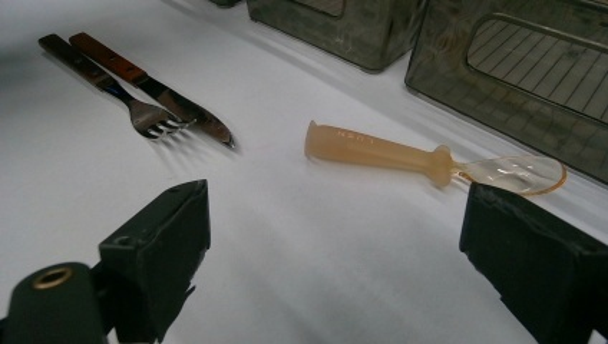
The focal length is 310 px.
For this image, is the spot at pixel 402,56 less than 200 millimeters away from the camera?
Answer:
no
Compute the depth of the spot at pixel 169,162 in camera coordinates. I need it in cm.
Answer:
roughly 18.0 centimeters
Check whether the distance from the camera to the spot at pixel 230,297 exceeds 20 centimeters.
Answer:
no
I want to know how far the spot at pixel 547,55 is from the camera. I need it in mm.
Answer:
roughly 238 millimeters
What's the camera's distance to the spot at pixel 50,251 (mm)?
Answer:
roughly 146 millimeters
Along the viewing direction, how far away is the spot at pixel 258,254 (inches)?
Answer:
roughly 5.6 inches
